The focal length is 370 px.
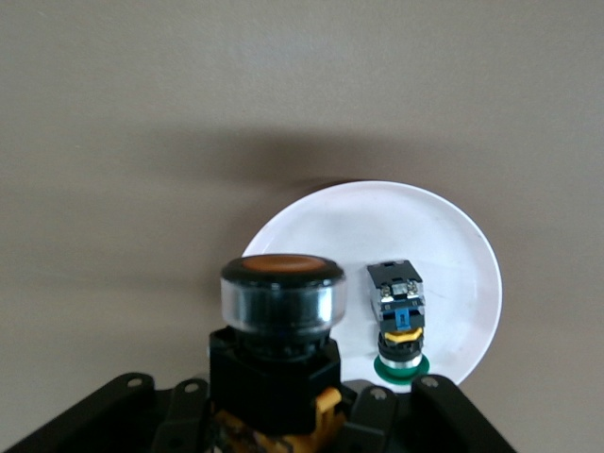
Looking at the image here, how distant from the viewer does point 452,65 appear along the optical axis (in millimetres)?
221

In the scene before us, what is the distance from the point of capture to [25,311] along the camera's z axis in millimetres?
264

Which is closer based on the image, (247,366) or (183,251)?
(247,366)

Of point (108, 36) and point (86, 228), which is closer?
point (108, 36)

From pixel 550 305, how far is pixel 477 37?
20.1 cm

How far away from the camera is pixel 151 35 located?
21.1 cm

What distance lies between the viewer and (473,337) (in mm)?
265

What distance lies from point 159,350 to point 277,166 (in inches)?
6.61

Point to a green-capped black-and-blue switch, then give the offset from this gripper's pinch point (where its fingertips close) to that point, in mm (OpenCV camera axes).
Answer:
(397, 315), offset (70, -4, 68)

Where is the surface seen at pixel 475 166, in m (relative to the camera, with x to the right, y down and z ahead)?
(0.113, -0.041, 0.240)

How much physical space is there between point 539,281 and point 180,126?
0.275m

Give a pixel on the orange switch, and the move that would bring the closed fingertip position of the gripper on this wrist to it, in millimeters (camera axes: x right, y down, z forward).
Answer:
[280, 321], offset (5, -35, -68)

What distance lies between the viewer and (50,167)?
9.17 inches

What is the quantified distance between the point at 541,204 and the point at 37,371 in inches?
15.45

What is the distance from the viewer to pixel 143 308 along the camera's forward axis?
0.872ft

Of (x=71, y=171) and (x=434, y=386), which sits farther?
(x=71, y=171)

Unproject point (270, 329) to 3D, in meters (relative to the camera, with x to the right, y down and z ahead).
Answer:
(-0.009, 0.027, 0.096)

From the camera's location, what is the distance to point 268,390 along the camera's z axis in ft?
0.305

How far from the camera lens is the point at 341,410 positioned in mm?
105
